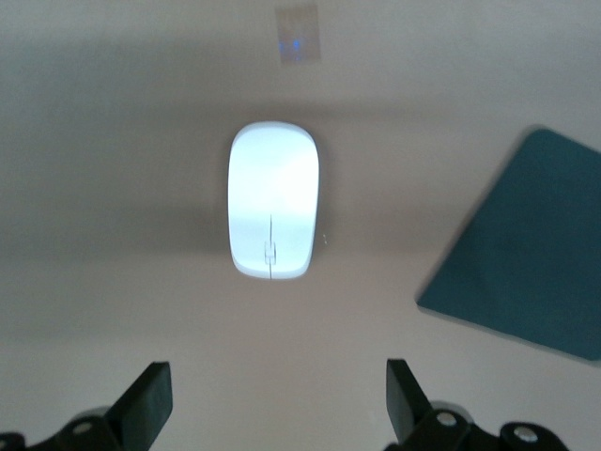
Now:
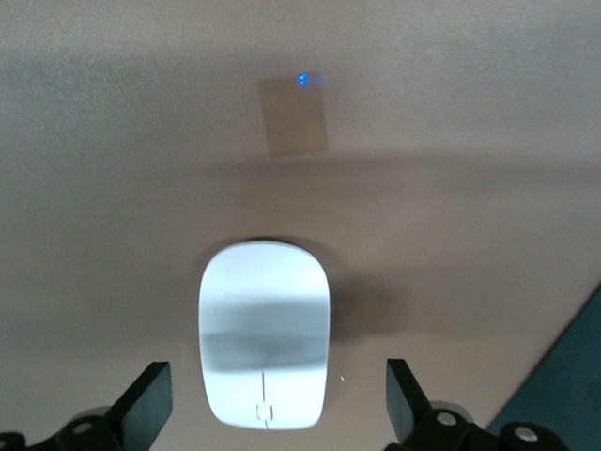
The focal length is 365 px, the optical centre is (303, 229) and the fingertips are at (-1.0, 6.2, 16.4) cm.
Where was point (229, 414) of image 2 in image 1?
[245, 251]
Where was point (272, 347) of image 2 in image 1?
[279, 200]
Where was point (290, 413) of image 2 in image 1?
[288, 252]
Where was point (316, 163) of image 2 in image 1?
[312, 71]
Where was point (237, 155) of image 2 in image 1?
[258, 61]
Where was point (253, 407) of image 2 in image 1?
[262, 243]
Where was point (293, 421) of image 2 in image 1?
[290, 263]
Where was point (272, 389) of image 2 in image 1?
[277, 229]
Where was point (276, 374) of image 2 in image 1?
[280, 216]
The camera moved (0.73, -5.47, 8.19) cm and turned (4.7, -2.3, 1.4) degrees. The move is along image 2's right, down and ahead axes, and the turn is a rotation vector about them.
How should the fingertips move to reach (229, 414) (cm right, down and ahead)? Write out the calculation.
Match in image 1: (245, 251)
Lens distortion: small
With the camera's turn undone = (245, 251) rotated by (-4.7, 2.3, -1.4) degrees = (260, 282)
Shift in y = 282 - 414 = -132 px
Pixels from centre = 282 - 229 = 53 px
Depth = (focal length × move down - pixels from centre × move ahead) / shift = (365 × (-5.47) - 53 × 8.19) / (-132) = (-1996.55 - 434.07) / (-132) = -2430.62 / (-132) = 18.4 cm
Right of the camera = (x - centre x) × depth / focal length = (229 - 303) × 18.4 / 365 = -3.7 cm
Down from the camera = (y - centre y) × depth / focal length = (414 - 229) × 18.4 / 365 = 9.3 cm
From the fingertips = (right, down, depth) - fingertips = (-3.7, 9.3, 18.4) - (-1.0, 6.2, 16.4) = (-2.7, 3.1, 2.0) cm
Is that point where the fingertips would close? no
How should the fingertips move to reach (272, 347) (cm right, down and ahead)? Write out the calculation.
Match in image 1: (279, 200)
Lens distortion: small
With the camera's turn undone = (279, 200) rotated by (-4.7, 2.3, -1.4) degrees = (293, 230)
Shift in y = 230 - 347 = -117 px
Pixels from centre = 230 - 229 = 1 px
Depth = (focal length × move down - pixels from centre × move ahead) / shift = (365 × (-5.47) - 1 × 8.19) / (-117) = (-1996.55 - 8.19) / (-117) = -2004.74 / (-117) = 17.1 cm
Right of the camera = (x - centre x) × depth / focal length = (272 - 303) × 17.1 / 365 = -1.5 cm
Down from the camera = (y - centre y) × depth / focal length = (347 - 229) × 17.1 / 365 = 5.5 cm
From the fingertips = (right, down, depth) - fingertips = (-1.5, 5.5, 17.1) - (-1.0, 6.2, 16.4) = (-0.5, -0.7, 0.7) cm
Is that point where the fingertips would close? maybe
